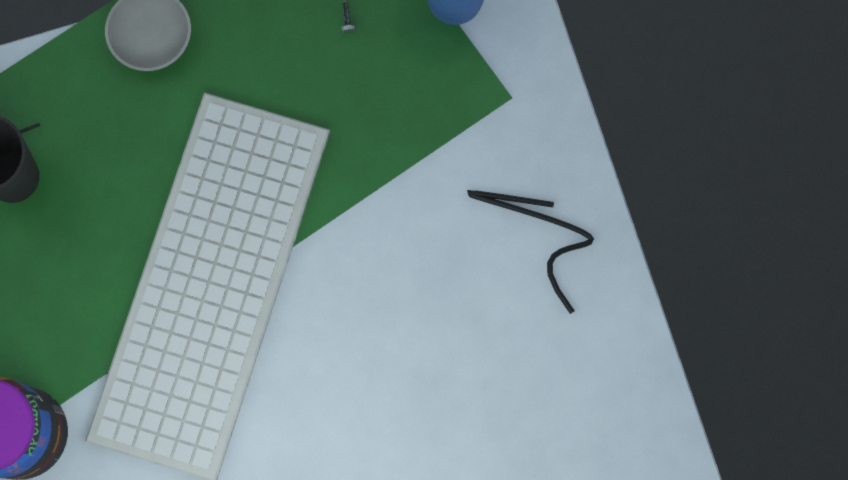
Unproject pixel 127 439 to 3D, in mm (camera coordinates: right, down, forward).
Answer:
(-280, 188, 1435)

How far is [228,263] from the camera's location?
1466 millimetres

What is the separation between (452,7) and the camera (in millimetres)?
1454

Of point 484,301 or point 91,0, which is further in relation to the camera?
point 91,0

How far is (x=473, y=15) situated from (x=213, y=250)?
0.347 metres

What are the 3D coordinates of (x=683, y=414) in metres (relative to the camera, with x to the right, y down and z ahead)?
(0.249, 0.168, 1.462)

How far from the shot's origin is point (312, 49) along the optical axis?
1523 millimetres

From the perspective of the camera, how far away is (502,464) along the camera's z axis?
4.764 ft

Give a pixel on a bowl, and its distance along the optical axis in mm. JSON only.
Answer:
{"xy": [147, 32], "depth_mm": 1521}

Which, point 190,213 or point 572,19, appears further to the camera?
point 572,19

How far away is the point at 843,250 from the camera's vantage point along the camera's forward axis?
2359 millimetres

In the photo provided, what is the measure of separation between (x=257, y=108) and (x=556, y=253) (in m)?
0.327

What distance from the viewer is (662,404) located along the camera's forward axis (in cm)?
146.3

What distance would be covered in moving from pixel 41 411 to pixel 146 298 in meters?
0.162

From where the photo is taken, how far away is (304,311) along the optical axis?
1477 millimetres

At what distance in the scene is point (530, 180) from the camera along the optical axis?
4.930ft

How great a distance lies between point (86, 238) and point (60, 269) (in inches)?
1.54
